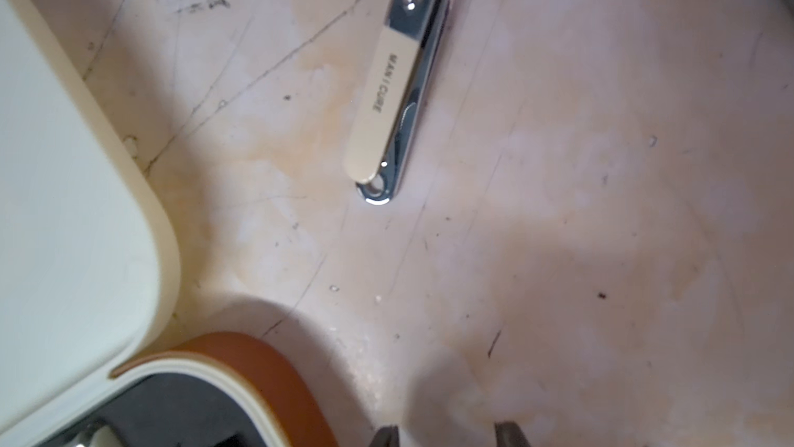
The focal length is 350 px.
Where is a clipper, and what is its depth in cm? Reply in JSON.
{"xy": [401, 88], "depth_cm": 9.7}
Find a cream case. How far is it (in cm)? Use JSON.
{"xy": [34, 191], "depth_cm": 10.6}
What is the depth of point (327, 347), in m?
0.109
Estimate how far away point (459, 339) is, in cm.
10.6
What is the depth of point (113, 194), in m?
0.105
